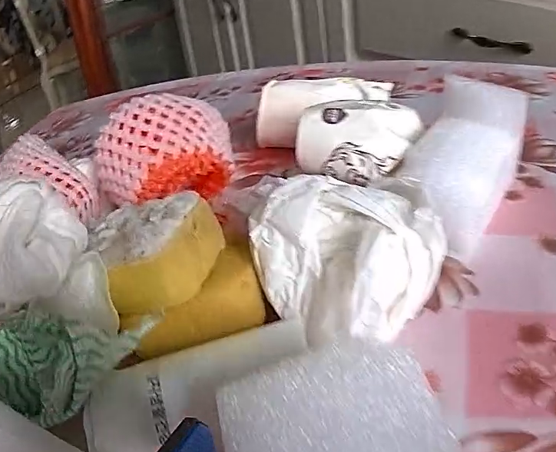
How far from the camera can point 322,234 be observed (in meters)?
0.179

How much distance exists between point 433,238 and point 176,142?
6.14 inches

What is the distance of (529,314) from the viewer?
7.28 inches

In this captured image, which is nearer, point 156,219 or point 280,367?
point 280,367

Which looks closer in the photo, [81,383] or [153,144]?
[81,383]

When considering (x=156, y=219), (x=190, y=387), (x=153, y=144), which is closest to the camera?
(x=190, y=387)

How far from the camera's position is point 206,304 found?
7.47 inches

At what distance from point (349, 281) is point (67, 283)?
0.335ft

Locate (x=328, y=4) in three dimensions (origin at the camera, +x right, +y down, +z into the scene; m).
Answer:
(0.069, -0.412, 0.817)

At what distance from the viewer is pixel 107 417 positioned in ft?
0.525

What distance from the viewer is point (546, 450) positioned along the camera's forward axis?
0.134 m

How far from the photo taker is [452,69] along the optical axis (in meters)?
0.454

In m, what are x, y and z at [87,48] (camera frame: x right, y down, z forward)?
(-0.651, -0.578, 1.389)

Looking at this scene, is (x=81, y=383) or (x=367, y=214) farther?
(x=367, y=214)

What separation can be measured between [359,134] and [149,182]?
0.119 meters

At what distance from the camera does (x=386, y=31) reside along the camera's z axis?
0.733m

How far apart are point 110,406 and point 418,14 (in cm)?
68.6

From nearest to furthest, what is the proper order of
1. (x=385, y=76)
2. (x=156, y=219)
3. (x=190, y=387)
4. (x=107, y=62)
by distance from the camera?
(x=190, y=387), (x=156, y=219), (x=385, y=76), (x=107, y=62)

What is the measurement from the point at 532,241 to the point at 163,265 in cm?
18.2

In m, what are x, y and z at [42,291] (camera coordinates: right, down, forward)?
(-0.080, 0.018, 0.144)

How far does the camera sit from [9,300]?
0.465 feet

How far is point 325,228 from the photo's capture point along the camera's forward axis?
0.179 metres

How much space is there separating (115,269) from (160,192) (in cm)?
8.2
